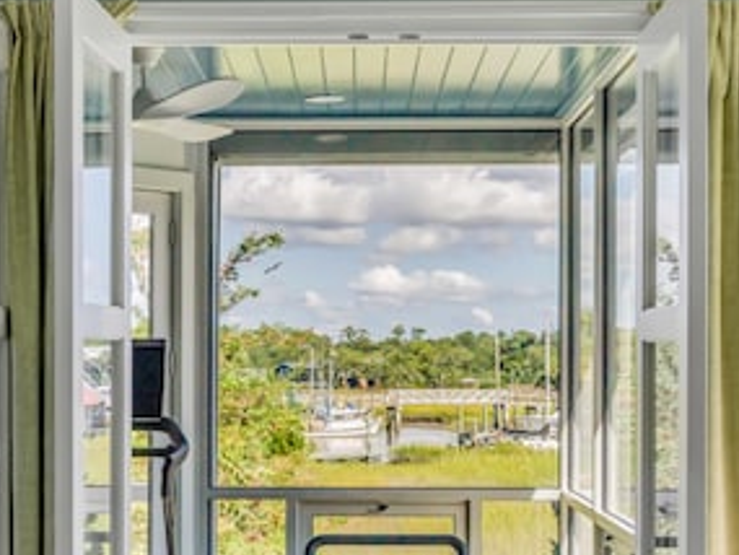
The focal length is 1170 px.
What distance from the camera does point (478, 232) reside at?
18.3 feet

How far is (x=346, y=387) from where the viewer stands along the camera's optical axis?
18.1ft

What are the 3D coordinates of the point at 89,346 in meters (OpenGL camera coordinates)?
(-0.67, -0.16, -2.75)

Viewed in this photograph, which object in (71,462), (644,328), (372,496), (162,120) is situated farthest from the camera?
(372,496)

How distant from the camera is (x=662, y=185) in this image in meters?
2.86

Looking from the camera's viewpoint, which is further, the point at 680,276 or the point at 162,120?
the point at 162,120

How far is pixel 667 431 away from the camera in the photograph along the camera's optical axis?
2.82 metres

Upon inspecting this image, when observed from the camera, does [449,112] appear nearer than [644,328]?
No

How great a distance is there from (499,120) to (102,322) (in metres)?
3.18

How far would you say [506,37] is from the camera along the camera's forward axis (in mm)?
3145

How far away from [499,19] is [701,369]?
3.67 feet

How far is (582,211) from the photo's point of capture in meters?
5.27

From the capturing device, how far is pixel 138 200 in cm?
538

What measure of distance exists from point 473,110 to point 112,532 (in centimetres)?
312

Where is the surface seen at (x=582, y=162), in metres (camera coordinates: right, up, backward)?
(0.94, 0.50, -5.27)

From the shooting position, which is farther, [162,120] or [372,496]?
[372,496]

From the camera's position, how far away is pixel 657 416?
2.89 m

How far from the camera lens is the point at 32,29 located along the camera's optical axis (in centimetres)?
299

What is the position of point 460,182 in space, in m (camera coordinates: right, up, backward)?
(0.43, 0.44, -5.61)

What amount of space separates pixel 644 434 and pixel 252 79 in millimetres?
2532

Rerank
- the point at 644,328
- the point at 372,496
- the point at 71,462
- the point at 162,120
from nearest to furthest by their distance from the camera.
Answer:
the point at 71,462 < the point at 644,328 < the point at 162,120 < the point at 372,496

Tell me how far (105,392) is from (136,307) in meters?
2.48

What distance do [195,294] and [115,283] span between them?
2452 mm
